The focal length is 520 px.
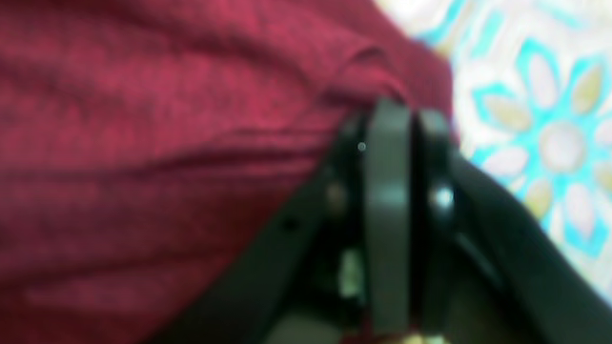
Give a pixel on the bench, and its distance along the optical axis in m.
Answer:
(581, 151), 0.168 m

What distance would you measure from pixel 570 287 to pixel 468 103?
4.66 inches

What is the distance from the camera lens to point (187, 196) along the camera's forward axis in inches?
6.49

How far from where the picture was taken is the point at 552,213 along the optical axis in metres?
0.167

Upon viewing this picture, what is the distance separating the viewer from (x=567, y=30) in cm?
17.4

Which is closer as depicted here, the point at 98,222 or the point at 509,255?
the point at 509,255

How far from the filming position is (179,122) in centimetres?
16.5

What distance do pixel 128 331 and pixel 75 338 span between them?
15mm

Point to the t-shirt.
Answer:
(28, 74)

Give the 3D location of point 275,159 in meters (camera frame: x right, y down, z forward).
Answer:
(-0.008, -0.004, 0.162)

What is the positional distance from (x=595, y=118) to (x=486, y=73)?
1.64 inches

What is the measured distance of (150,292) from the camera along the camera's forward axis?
0.166m

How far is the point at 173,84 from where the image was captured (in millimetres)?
168

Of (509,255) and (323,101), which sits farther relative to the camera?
(323,101)

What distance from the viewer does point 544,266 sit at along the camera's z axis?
7.0 centimetres

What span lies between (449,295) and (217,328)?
0.149 ft

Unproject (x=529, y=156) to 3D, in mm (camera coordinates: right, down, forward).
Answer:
(77, -5, 170)

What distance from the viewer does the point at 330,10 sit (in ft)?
0.549
